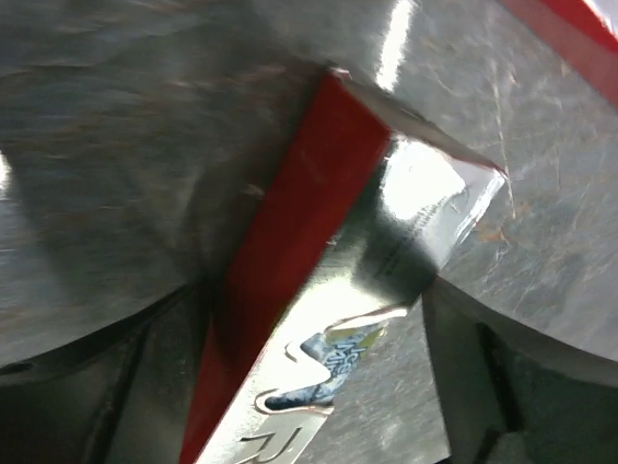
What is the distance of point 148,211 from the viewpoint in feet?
0.410

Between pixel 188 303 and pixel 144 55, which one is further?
pixel 188 303

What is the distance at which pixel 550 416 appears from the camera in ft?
0.213

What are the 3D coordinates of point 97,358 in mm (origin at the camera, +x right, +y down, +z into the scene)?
(-39, 24, 80)

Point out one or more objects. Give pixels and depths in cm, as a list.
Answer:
- carton (291, 242): 11.7 cm

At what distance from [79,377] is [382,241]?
7.1 centimetres

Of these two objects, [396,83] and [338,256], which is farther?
[396,83]

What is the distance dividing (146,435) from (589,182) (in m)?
0.231

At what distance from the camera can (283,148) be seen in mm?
131

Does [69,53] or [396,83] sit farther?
[396,83]

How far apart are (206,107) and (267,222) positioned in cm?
3.8

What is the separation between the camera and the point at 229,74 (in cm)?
11.1

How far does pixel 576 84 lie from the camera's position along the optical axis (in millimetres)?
168

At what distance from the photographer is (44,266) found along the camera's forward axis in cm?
12.2

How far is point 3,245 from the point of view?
0.373 feet

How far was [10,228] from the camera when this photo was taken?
0.366 ft

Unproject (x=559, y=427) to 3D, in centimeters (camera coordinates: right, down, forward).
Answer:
(3.8, 2.9, 6.3)

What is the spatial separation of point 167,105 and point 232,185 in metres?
0.031
